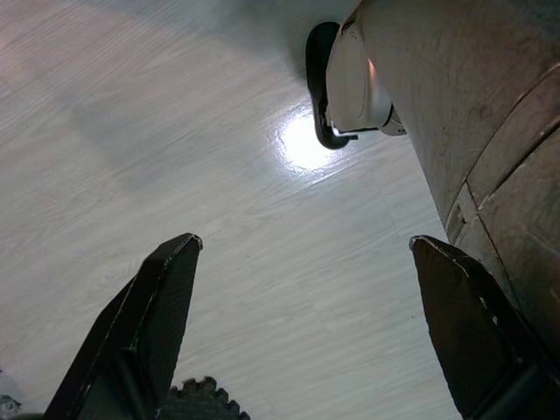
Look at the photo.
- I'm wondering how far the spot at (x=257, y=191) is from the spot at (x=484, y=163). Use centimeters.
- 50.8 cm
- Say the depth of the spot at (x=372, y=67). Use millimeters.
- 210 mm
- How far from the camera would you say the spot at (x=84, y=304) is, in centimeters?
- 67.9 cm
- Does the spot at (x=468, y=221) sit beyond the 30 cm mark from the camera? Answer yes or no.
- no
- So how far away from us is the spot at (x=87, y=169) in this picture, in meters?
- 0.577 m
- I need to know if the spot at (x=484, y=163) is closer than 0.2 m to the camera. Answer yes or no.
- yes
